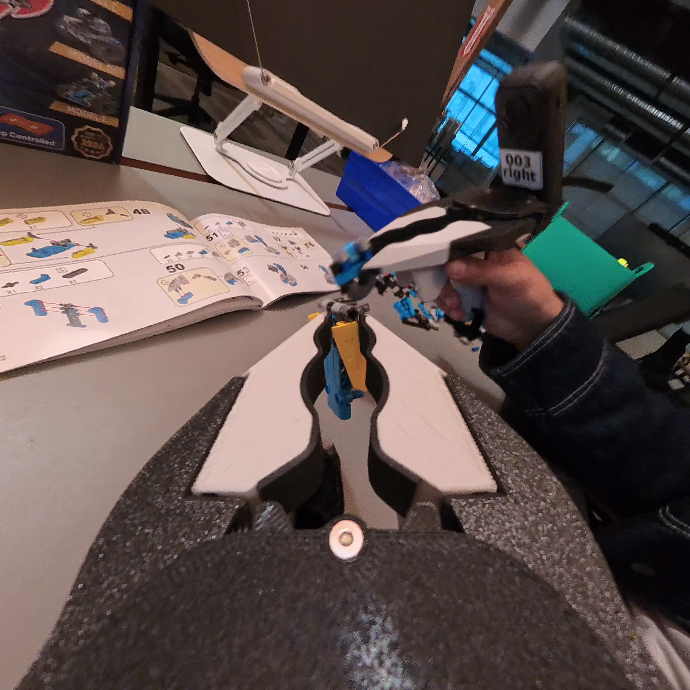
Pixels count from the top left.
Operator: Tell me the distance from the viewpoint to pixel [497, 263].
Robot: Roughly 24.5 centimetres.
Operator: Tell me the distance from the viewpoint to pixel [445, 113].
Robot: Roughly 380.9 centimetres.
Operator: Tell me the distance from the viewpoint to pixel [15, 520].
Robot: Roughly 12.4 centimetres.
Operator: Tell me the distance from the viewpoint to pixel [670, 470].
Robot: Roughly 27.4 centimetres.
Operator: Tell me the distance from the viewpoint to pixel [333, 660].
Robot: Roughly 3.9 centimetres.
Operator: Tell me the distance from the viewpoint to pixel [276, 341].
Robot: Roughly 26.8 centimetres.
